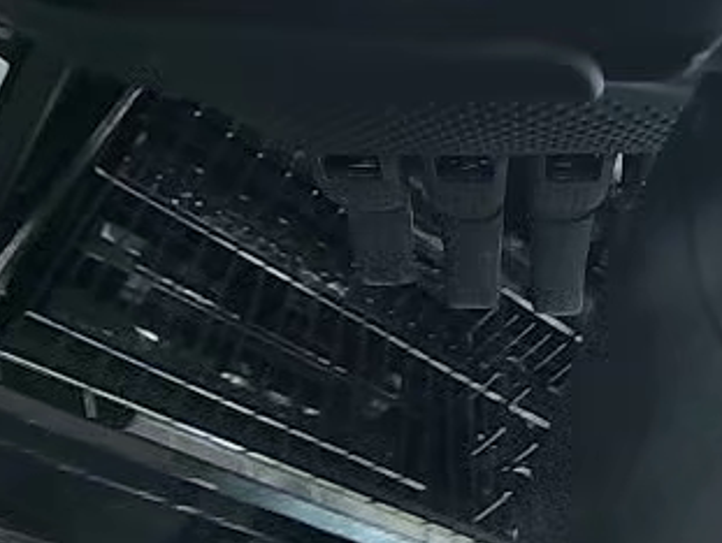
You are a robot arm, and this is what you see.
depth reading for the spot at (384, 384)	51.6 centimeters
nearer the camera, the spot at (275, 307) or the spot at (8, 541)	The spot at (8, 541)
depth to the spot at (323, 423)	51.0 centimeters
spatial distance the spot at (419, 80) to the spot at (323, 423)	46.6 centimeters
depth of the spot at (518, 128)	7.2 centimeters
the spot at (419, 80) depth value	6.2 centimeters
